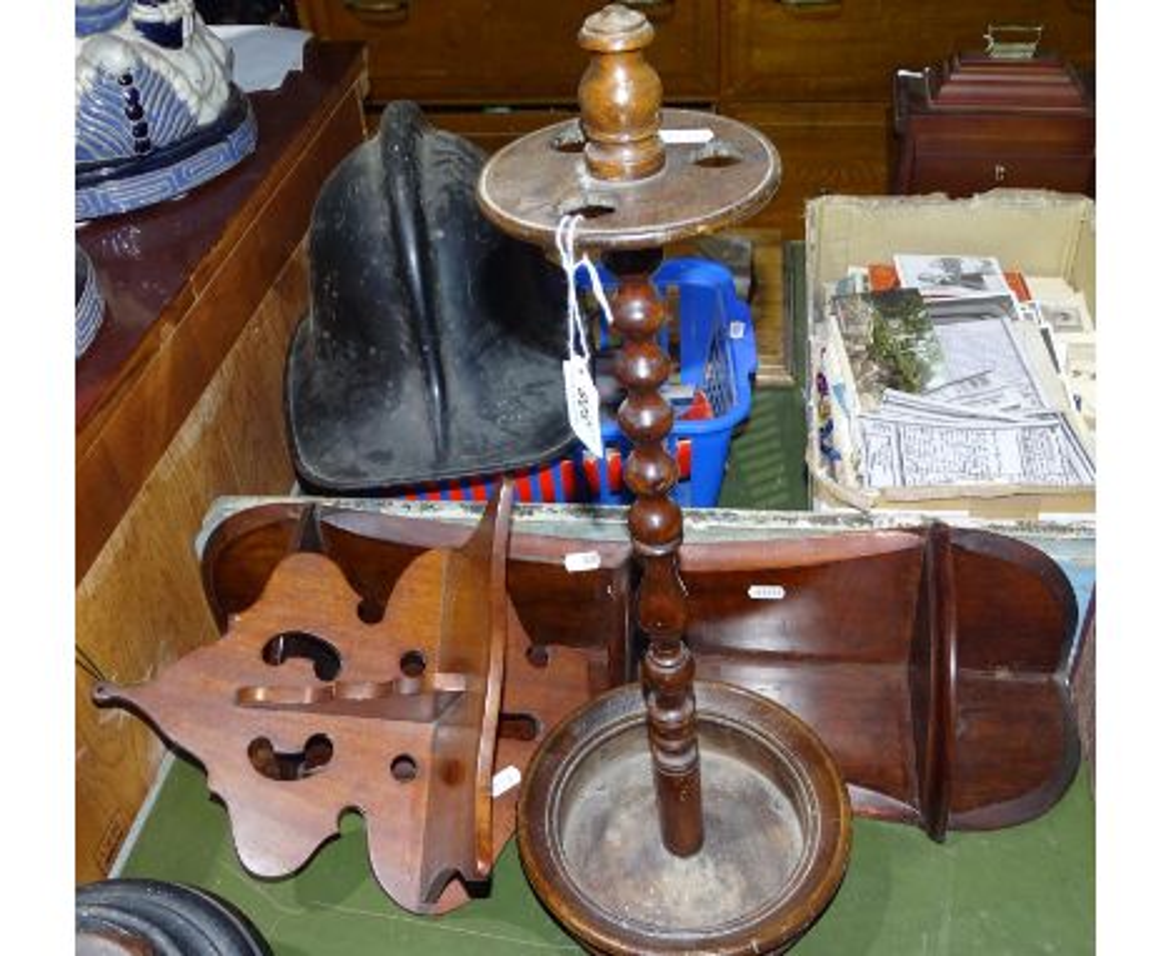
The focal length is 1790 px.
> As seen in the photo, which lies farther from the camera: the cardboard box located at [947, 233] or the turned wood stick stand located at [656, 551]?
The cardboard box.
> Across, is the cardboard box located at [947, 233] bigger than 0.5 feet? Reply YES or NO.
YES.
